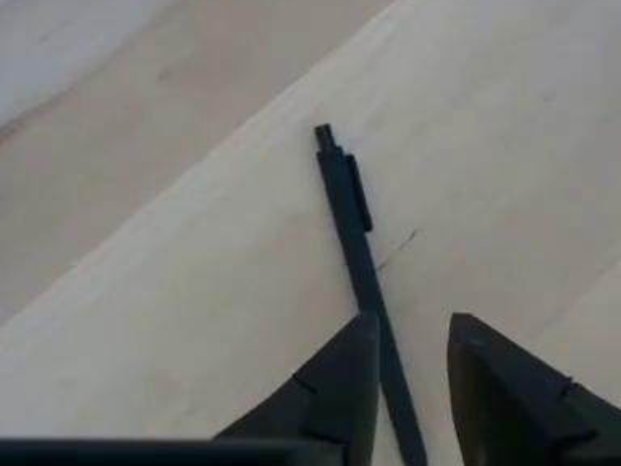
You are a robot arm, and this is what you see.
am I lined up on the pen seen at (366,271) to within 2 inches Yes
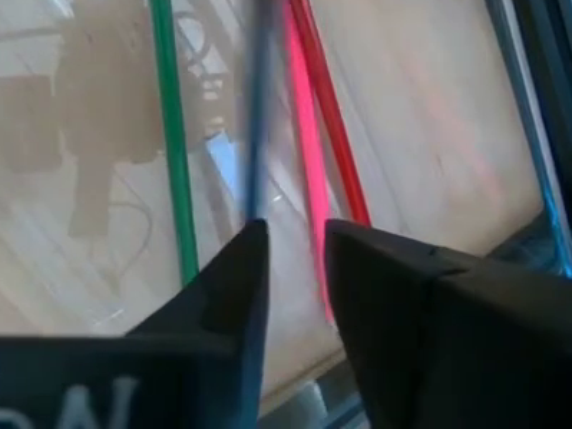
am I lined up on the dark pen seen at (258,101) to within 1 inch Yes
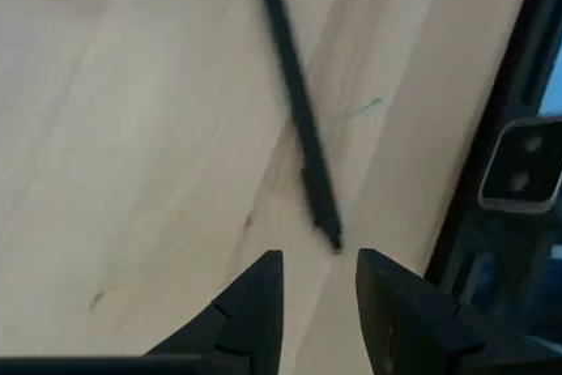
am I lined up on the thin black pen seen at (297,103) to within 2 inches Yes
